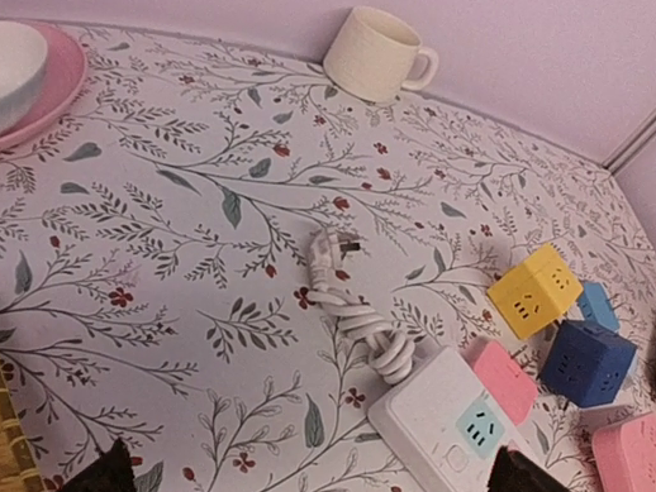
The table at (165, 218) sits 30 centimeters from the camera.
Taking depth into account, the spot at (280, 385) and the table at (165, 218) are 14 centimeters apart.
The image puts the spot at (123, 419) at a depth of 21 centimeters.
Between the spot at (90, 85) and the spot at (326, 94), the one more in the foreground is the spot at (90, 85).
Along the viewing axis, the spot at (343, 206) lies beyond the spot at (280, 385) by 11 centimeters.
Looking through the camera, the spot at (428, 154) is about 48 centimeters away.
Judging by eye, the spot at (201, 256) is 29 centimeters from the camera.
A string stretched from the spot at (326, 94) to the spot at (343, 206) would measure 17 centimeters.
